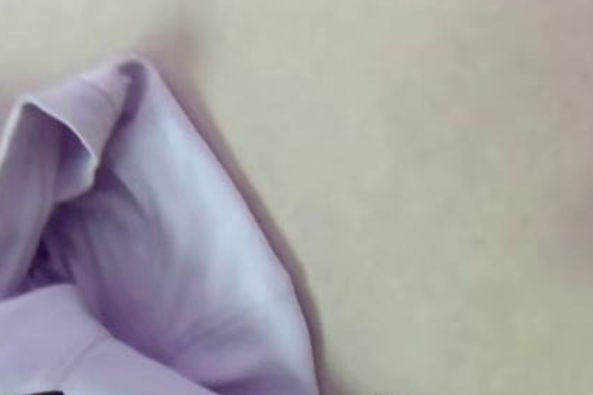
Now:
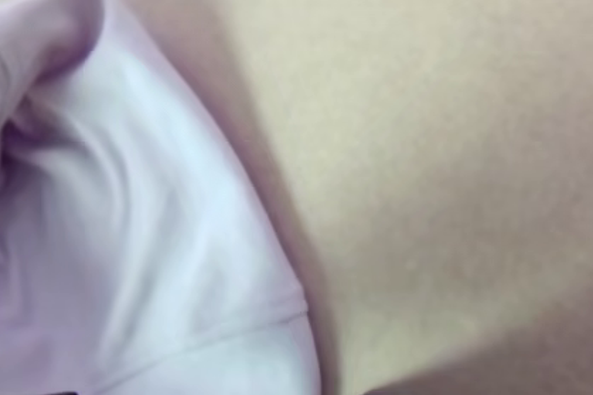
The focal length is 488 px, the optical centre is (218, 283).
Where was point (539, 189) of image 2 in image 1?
[433, 194]
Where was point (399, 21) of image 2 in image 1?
[336, 95]
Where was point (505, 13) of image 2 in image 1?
[404, 83]
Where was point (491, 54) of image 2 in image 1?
[396, 112]
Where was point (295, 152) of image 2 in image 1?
[276, 186]
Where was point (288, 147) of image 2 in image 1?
[271, 184]
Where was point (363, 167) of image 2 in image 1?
[320, 193]
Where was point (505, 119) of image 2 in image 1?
[408, 153]
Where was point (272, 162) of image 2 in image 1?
[261, 194]
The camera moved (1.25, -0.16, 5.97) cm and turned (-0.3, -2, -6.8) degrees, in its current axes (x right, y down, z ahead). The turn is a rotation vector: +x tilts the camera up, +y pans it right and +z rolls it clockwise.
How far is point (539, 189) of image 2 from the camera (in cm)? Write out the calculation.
Same point in image 1: (433, 194)
Lens distortion: too large to triangulate
Depth: about 8.0 cm
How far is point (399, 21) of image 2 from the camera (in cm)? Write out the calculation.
Same point in image 1: (336, 95)
Lens distortion: too large to triangulate
Depth: about 8.8 cm
